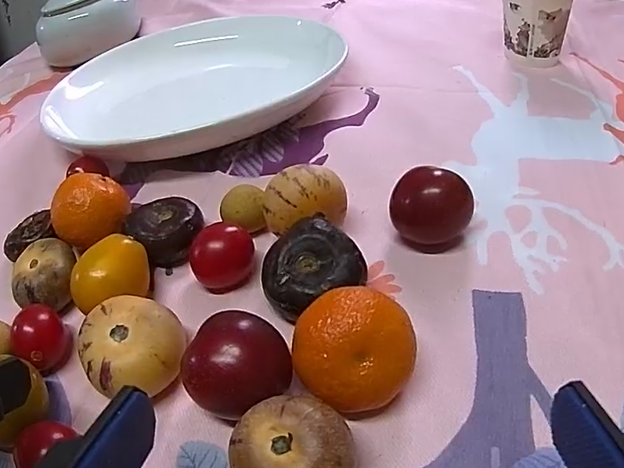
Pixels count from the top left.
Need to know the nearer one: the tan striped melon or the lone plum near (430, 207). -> the tan striped melon
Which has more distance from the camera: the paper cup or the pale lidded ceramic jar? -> the pale lidded ceramic jar
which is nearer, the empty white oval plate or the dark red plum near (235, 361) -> the dark red plum
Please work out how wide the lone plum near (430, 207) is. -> 1.6 inches
